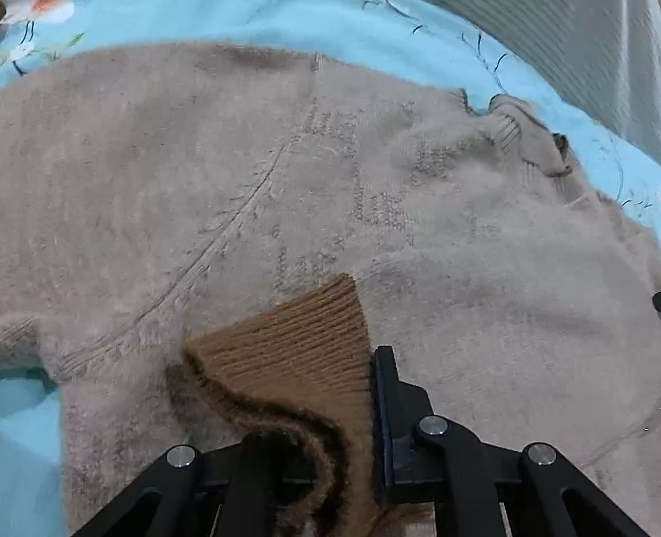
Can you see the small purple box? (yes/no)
No
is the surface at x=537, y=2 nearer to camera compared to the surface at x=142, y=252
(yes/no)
No
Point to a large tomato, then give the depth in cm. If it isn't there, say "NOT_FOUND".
NOT_FOUND
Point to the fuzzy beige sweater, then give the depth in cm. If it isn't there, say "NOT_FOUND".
x=190, y=178, 13.9cm
